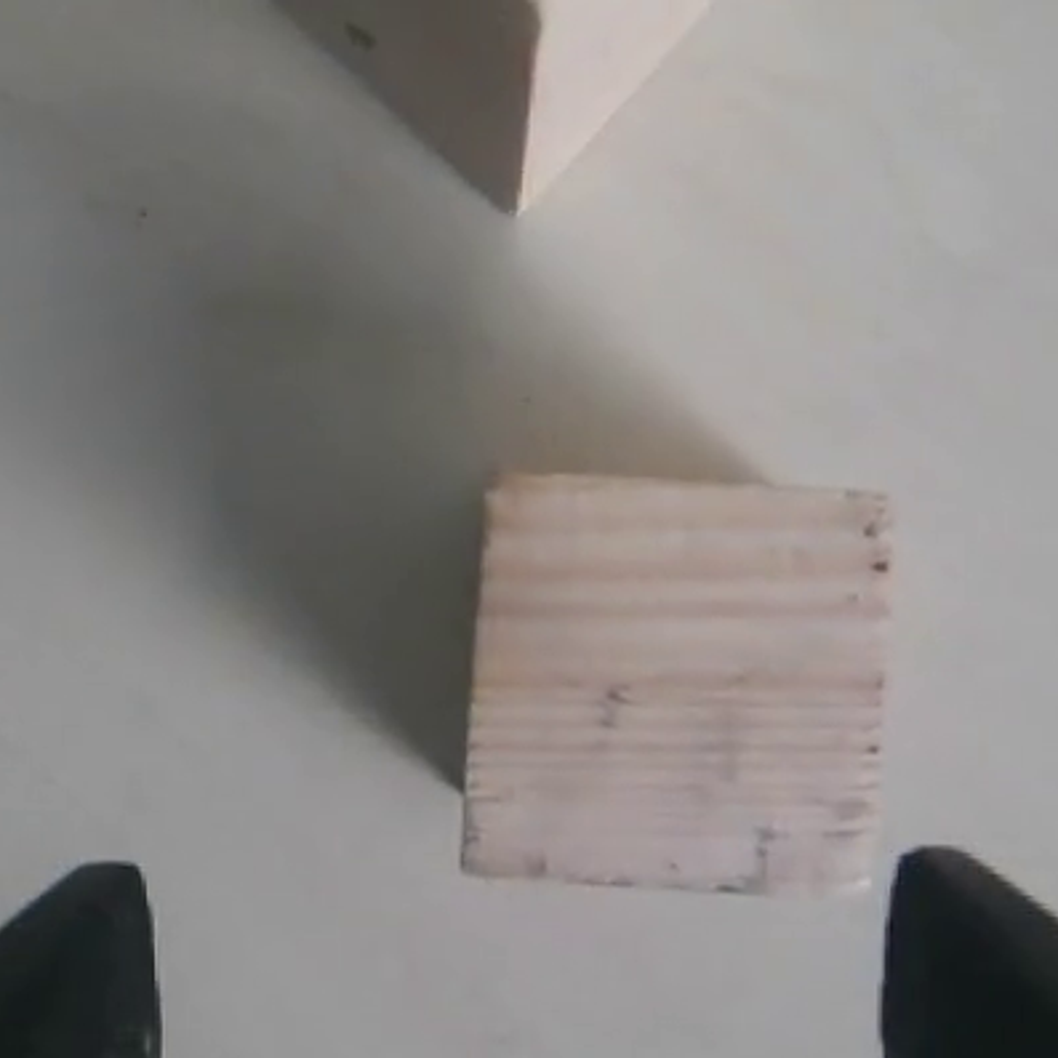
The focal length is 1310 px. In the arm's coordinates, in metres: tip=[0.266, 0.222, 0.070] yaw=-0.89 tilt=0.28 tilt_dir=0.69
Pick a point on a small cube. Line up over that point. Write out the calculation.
Small cube: pixel (683, 664)
Where the gripper would land: (512, 836)
Gap right in the picture ~ 0.020 m
Gap up in the picture ~ 0.022 m
Picture right, in the arm's axes = (cos(yaw), sin(yaw)) = (cos(-0.89), sin(-0.89)) = (0.629, -0.777)
Picture up, in the arm's axes = (-sin(yaw), cos(yaw)) = (0.777, 0.629)
Move = gap right * picture right + gap up * picture up = 0.020 * (0.629, -0.777) + 0.022 * (0.777, 0.629) = (0.030, -0.002) m
New position = tip + move = (0.266, 0.222) + (0.030, -0.002) = (0.296, 0.220) m
Length of the move = sqrt(0.030**2 + (-0.002)**2) = 0.030 m
Lined up already (within 0.02 m)? 0.030 >= 0.02, so no
